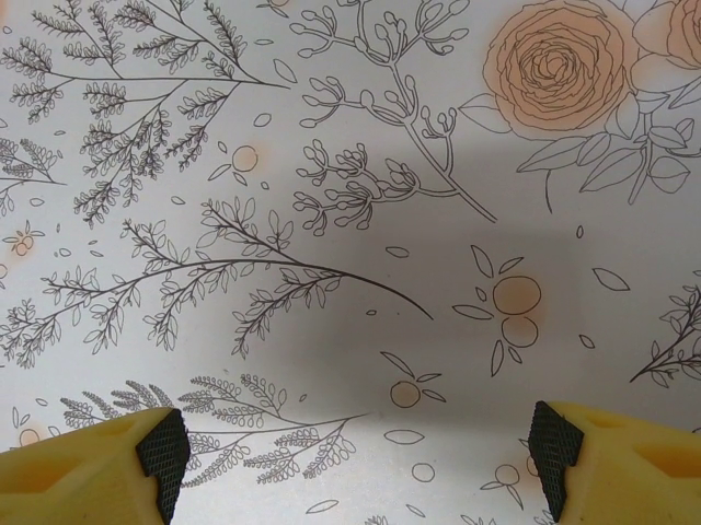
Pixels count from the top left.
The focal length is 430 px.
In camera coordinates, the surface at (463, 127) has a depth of 124 millimeters.
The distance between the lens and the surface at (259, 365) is 136 millimeters.
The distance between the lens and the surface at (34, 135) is 161 millimeters.
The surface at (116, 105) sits 153 millimeters from the camera.
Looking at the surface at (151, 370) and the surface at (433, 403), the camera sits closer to the surface at (433, 403).
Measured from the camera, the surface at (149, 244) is 147 millimeters away.
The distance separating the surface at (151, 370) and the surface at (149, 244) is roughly 43 millimeters.
